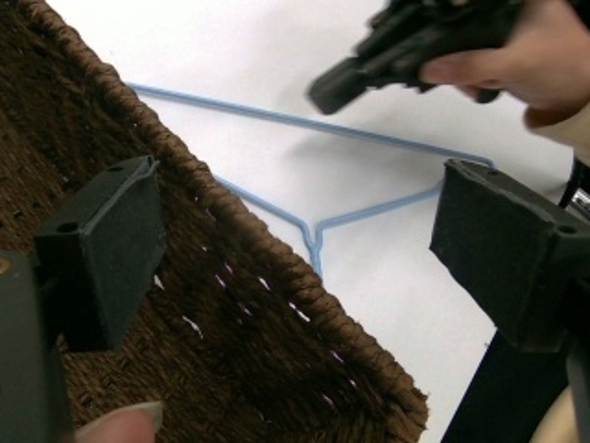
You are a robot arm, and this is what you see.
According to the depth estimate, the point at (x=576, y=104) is 11 inches from the camera.
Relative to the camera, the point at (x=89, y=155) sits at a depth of 7 inches.
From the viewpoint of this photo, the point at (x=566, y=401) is 13 inches away.
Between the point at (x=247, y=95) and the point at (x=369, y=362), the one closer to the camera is the point at (x=369, y=362).
